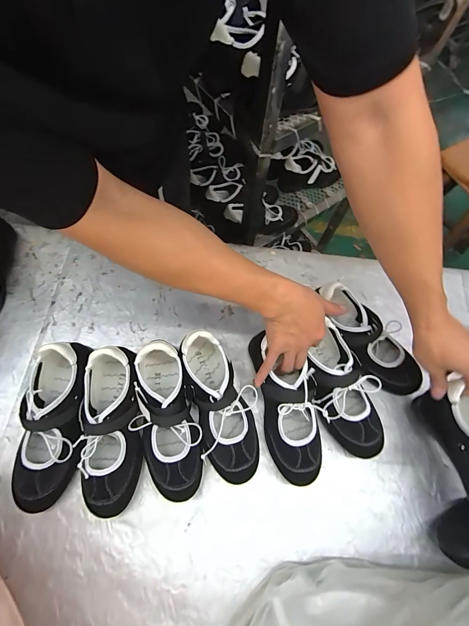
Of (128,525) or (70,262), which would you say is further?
(70,262)

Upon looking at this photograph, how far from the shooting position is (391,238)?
1.134ft

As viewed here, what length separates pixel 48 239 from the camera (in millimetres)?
625

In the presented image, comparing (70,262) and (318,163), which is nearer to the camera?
(70,262)

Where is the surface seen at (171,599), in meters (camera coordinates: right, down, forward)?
(-0.087, 0.393, 0.413)

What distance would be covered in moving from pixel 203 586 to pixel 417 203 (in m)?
0.556

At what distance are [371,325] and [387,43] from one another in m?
0.361

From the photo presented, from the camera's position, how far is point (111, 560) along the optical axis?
0.430 meters

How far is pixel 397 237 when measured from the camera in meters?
0.341

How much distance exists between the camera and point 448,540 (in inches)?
16.28

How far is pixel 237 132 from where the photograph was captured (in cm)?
56.6

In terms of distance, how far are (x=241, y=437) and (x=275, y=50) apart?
53.8 cm

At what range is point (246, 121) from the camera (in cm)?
53.3

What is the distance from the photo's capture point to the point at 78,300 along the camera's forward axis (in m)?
0.575

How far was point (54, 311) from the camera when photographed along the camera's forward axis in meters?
0.563

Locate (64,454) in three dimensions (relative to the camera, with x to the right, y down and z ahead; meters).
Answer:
(-0.242, 0.202, 0.429)

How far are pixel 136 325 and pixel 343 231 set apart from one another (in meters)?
1.300

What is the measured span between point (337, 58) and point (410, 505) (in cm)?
58.6

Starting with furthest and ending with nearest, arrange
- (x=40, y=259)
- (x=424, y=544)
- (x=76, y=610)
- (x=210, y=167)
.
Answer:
(x=210, y=167) > (x=40, y=259) > (x=424, y=544) > (x=76, y=610)

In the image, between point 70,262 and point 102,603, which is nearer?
point 102,603

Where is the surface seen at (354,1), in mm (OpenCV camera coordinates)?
(89, -230, 223)

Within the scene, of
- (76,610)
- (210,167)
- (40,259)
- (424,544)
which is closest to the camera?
(76,610)

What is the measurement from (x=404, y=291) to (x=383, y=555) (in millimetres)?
387
